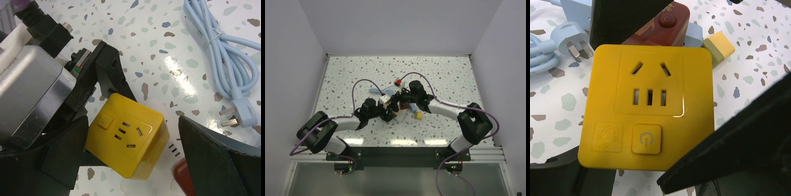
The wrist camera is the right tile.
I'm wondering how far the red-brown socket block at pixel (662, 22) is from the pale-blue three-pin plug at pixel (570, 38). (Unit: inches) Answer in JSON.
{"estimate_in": 4.1}
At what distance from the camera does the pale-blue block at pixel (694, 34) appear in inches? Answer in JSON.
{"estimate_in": 7.7}
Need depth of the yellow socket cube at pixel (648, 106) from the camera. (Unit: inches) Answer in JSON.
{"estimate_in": 2.8}
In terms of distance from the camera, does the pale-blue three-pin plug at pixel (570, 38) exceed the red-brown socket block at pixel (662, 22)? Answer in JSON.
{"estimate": true}
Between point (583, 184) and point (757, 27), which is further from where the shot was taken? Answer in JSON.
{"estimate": "point (757, 27)"}
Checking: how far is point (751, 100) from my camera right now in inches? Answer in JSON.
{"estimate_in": 9.7}
